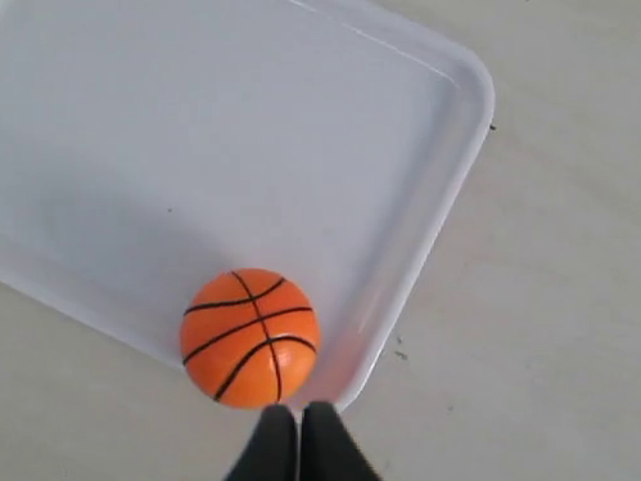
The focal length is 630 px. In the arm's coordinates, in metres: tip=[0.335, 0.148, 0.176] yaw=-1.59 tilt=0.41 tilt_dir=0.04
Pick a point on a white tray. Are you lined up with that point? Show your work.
White tray: pixel (149, 154)
Spot straight below the gripper: (301, 378)
Error right in the picture: about -0.077 m
Error up in the picture: about 0.106 m
Picture right, in the arm's axes = (cos(yaw), sin(yaw)) = (cos(-1.59), sin(-1.59)) = (-0.019, -1.000)
Picture up, in the arm's axes = (-sin(yaw), cos(yaw)) = (1.000, -0.019)
Move = error right * picture right + error up * picture up = -0.077 * (-0.019, -1.000) + 0.106 * (1.000, -0.019) = (0.107, 0.075) m
Goal = tip + move = (0.335, 0.148) + (0.107, 0.075) = (0.442, 0.223) m
Distance to move = sqrt(0.107^2 + 0.075^2) = 0.131 m
Lined up (within 0.02 m)? 0.131 >= 0.02, so no
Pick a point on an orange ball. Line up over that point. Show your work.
Orange ball: pixel (248, 335)
Spot straight below the gripper: (301, 378)
Error right in the picture: about -0.020 m
Error up in the picture: about 0.018 m
Picture right, in the arm's axes = (cos(yaw), sin(yaw)) = (cos(-1.59), sin(-1.59)) = (-0.019, -1.000)
Picture up, in the arm's axes = (-sin(yaw), cos(yaw)) = (1.000, -0.019)
Move = error right * picture right + error up * picture up = -0.020 * (-0.019, -1.000) + 0.018 * (1.000, -0.019) = (0.018, 0.020) m
Goal = tip + move = (0.335, 0.148) + (0.018, 0.020) = (0.353, 0.168) m
Distance to move = sqrt(0.018^2 + 0.020^2) = 0.027 m
Lined up already (within 0.02 m)? 0.027 >= 0.02, so no
